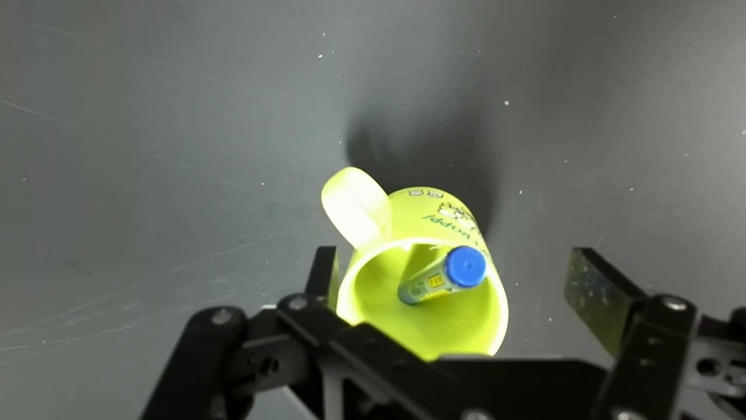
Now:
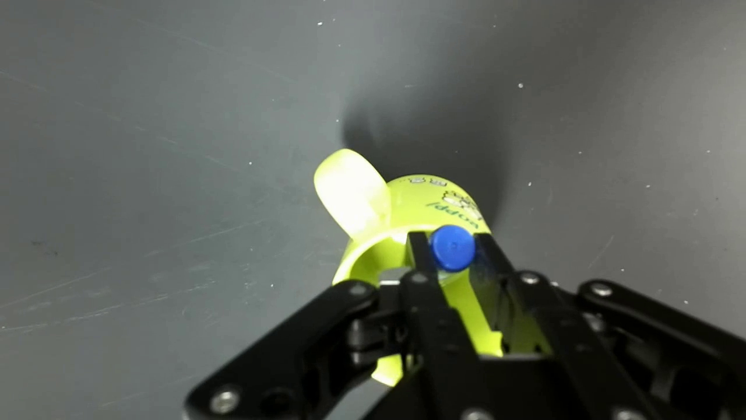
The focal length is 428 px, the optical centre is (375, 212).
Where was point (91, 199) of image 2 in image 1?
[120, 221]
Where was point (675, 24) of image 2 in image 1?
[646, 41]
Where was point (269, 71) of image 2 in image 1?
[277, 100]
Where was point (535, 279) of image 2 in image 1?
on the gripper
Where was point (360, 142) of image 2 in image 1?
[362, 159]
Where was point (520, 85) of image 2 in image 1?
[506, 103]
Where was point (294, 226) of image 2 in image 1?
[305, 239]
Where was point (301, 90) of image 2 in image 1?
[306, 115]
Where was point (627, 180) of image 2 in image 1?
[611, 184]
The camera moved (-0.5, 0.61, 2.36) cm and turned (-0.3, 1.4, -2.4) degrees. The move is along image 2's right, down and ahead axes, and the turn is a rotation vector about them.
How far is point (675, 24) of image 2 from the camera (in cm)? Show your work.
Same point in image 1: (646, 41)
Lens distortion: small
With the camera's turn undone = (646, 41) rotated by (0.3, -1.4, 2.4) degrees = (639, 52)
Parallax in x = 639 - 675 = -36 px
Pixels from centre = 639 - 375 = 264 px
Depth = (focal length * move right - pixels from centre * move ahead) / parallax = (428 * (-0.5) - 264 * 2.36) / (-36) = (-214 - 623.04) / (-36) = -837.04 / (-36) = 23.3 cm
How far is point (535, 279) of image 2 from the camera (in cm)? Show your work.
Same point in image 1: it moves with the camera, so can't triangulate
Depth by eye ≈ 12.7 cm
